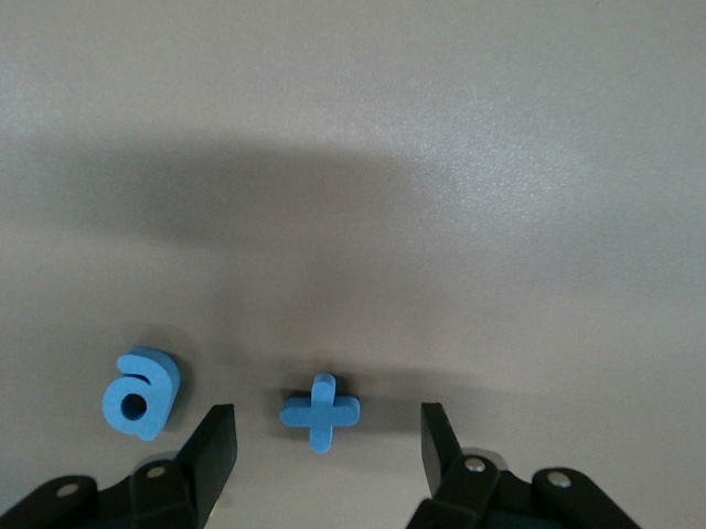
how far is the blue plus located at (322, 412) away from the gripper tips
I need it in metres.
Approximately 0.006 m

